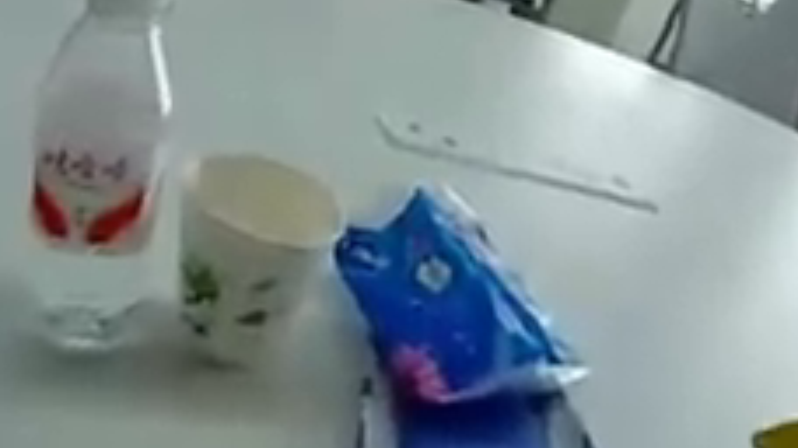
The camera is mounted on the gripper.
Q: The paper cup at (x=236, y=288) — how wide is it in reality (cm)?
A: 6.4 centimetres.
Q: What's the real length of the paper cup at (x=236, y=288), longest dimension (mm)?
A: 91 millimetres.
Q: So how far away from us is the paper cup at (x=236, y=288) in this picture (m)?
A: 0.307 metres.
